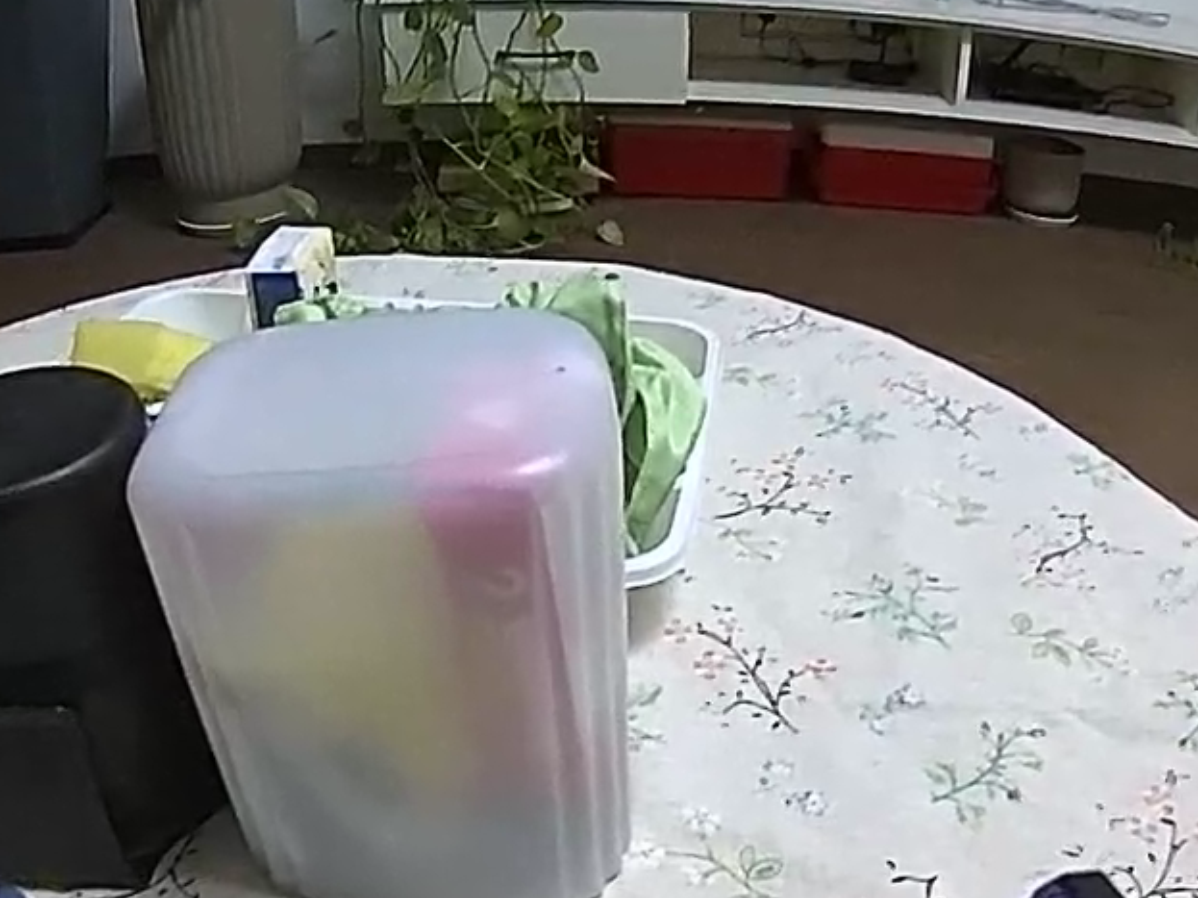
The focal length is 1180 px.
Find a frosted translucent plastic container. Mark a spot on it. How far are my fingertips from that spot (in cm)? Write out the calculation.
Where the fingertips would meet: at (536, 874), depth ≈ 12.9 cm
Frosted translucent plastic container: at (416, 616), depth ≈ 23.6 cm
Forward = object depth − fingertip depth = 23.6 − 12.9 = 10.7 cm
Right of the fingertips ≈ -2.3 cm
Down from the fingertips ≈ -2.3 cm
Distance = √(forward² + right² + down²) = √(10.7² + (-2.3)² + (-2.3)²) = 11.2 cm
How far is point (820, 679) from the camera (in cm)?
35.5
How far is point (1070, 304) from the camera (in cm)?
173.6
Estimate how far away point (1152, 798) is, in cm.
30.4
